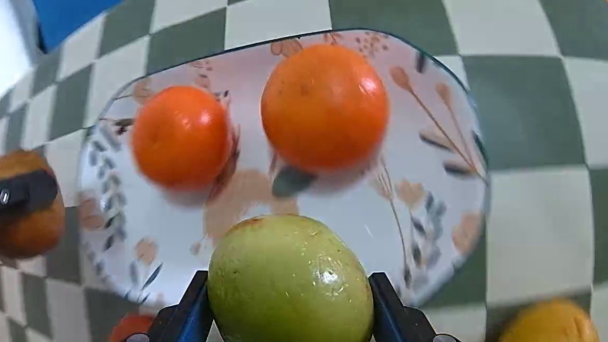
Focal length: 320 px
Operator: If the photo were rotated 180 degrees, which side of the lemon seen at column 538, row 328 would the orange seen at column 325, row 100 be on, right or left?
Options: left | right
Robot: right
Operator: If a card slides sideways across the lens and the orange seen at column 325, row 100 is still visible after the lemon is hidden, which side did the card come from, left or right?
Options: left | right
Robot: right
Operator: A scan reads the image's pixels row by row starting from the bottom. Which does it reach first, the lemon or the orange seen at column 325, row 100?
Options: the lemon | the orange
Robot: the lemon
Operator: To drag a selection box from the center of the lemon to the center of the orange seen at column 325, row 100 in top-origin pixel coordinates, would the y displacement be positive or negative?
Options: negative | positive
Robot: negative
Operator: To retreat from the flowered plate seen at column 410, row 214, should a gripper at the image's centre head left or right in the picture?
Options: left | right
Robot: left
